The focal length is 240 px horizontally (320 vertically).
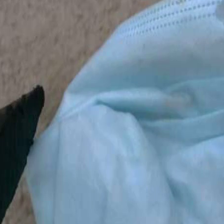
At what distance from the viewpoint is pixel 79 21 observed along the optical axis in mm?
149

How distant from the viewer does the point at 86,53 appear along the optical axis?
0.144m

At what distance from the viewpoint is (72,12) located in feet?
0.495

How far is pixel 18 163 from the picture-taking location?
10.4cm

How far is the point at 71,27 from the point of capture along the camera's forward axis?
0.488ft

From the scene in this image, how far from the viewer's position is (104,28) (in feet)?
0.480

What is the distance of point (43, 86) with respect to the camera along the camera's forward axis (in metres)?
0.142

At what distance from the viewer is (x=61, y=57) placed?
145mm

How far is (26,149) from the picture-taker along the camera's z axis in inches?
4.37
